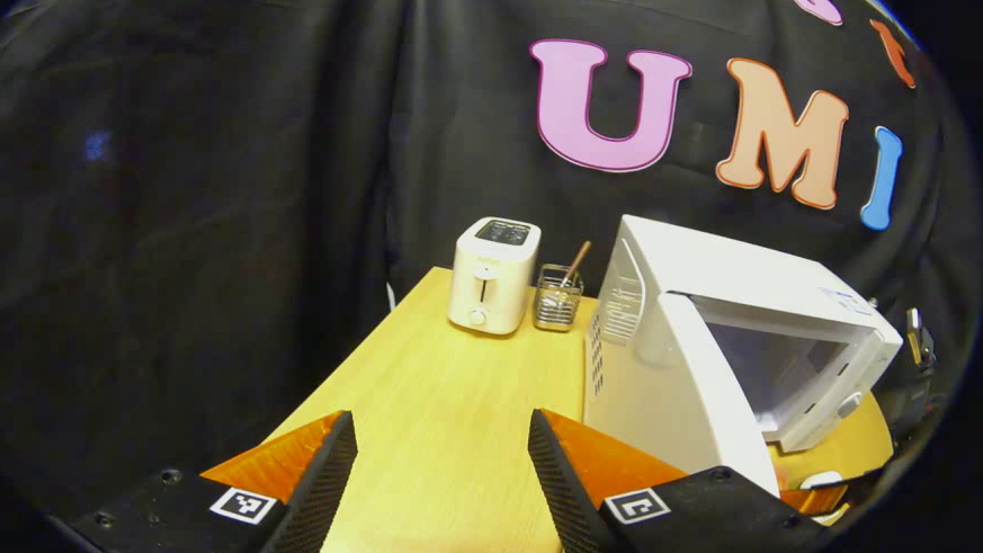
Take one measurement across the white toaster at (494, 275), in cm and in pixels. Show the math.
Physical size ≈ 12.5 cm
Edges: (453, 268), (530, 282)
Size in the image = √((530 - 453)² + (282 - 268)²) = 78 px
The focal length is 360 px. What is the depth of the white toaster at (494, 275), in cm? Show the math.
Distance = focal length · physical size / size in the image = 360 · 12.5 / 78 = 57.7 cm
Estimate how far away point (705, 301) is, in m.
0.25
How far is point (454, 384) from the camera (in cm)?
46.4
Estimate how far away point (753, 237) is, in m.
0.55
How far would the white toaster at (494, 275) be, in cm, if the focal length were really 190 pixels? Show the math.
Distance = focal length · physical size / size in the image = 190 · 12.5 / 78 = 30.4 cm
